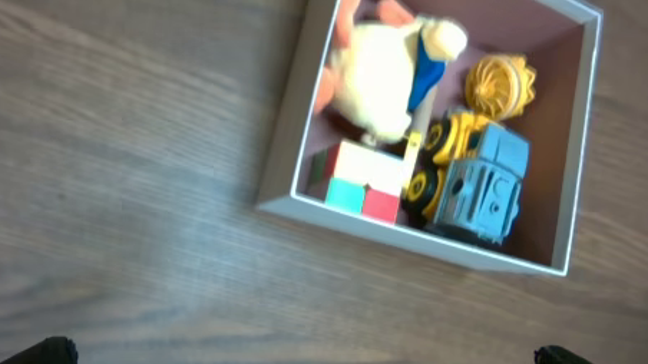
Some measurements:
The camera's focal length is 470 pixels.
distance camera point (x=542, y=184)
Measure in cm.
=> 34.1 cm
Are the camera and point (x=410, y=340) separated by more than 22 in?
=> no
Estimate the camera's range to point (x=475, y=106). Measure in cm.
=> 38.9 cm
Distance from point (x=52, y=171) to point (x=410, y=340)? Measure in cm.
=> 28.0 cm
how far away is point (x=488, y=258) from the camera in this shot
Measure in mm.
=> 293 mm
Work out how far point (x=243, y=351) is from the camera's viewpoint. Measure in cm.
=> 31.3 cm
